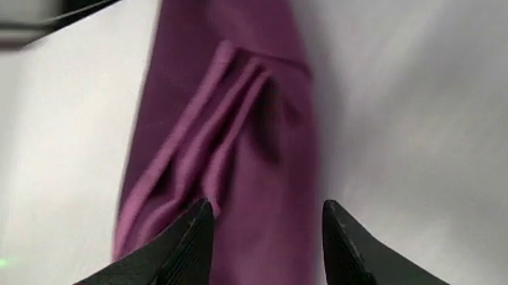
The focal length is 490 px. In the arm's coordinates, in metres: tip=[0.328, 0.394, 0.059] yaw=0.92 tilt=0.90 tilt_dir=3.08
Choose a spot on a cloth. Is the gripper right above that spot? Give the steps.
Cloth: at (226, 120)
Where the gripper would land: (330, 186)
Error right in the image ≈ -0.040 m
Error up in the image ≈ 0.024 m
Image right, in the arm's axes = (cos(yaw), sin(yaw)) = (cos(0.92), sin(0.92)) = (0.606, 0.796)
Image up, in the arm's axes = (-sin(yaw), cos(yaw)) = (-0.796, 0.606)
Move = error right × image right + error up × image up = -0.040 × (0.606, 0.796) + 0.024 × (-0.796, 0.606) = (-0.043, -0.017) m
Goal = tip + move = (0.328, 0.394) + (-0.043, -0.017) = (0.285, 0.377) m
Length of the move = √((-0.043)² + (-0.017)²) = 0.046 m
Lined up (within 0.02 m)? 0.046 ≥ 0.02, so no
